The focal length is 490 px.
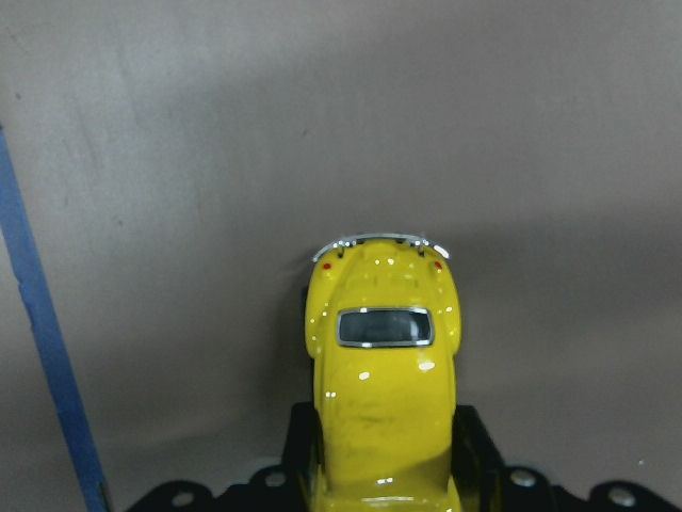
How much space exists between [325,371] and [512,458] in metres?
0.086

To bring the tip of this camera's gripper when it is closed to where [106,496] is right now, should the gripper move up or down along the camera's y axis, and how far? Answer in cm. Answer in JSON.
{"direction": "down", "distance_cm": 3.3}

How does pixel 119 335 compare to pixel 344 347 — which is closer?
pixel 344 347

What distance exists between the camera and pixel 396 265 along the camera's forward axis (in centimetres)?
15.1

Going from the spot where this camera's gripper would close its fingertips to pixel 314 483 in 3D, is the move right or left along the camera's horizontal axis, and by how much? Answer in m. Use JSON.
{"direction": "left", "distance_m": 0.019}

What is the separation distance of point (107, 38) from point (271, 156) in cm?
6.6

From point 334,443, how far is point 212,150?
0.332ft

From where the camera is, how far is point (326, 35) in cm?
16.0

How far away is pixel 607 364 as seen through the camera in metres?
0.172

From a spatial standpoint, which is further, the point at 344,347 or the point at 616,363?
the point at 616,363

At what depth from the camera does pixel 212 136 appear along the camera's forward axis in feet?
0.543

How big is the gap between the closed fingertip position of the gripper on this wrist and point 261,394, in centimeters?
4.6

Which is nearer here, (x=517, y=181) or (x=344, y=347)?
(x=344, y=347)

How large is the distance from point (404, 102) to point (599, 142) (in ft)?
0.214

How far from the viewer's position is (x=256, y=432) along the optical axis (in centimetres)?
18.0

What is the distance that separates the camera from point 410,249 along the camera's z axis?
0.155m

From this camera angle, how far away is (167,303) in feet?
0.573

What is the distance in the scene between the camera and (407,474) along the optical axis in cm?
13.6

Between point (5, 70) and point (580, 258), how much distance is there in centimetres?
20.4

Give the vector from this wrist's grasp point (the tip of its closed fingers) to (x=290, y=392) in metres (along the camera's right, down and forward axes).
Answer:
(-0.032, -0.009, 0.017)

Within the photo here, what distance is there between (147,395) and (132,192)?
0.073 meters

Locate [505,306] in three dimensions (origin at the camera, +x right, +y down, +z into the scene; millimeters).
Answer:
(55, 18, 170)

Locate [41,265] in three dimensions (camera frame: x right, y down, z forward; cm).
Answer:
(-10.8, 0.3, 17.4)

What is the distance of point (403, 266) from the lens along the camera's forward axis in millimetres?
151

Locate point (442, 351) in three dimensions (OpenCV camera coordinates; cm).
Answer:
(2.8, 2.8, 14.1)
